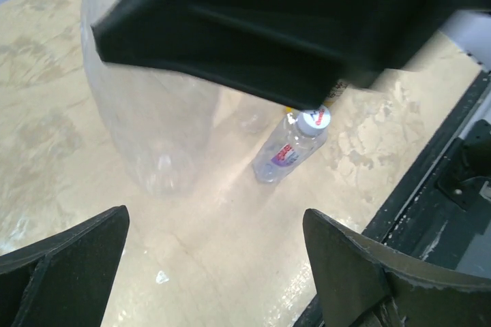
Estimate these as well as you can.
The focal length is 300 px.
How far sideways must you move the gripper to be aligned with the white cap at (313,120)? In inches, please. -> Right: 3.8 inches
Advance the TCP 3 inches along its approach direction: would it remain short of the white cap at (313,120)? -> Yes
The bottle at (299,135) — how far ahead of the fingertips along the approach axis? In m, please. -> 0.166 metres
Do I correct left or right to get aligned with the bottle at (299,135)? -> Right
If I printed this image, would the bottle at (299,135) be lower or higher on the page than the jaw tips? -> Higher
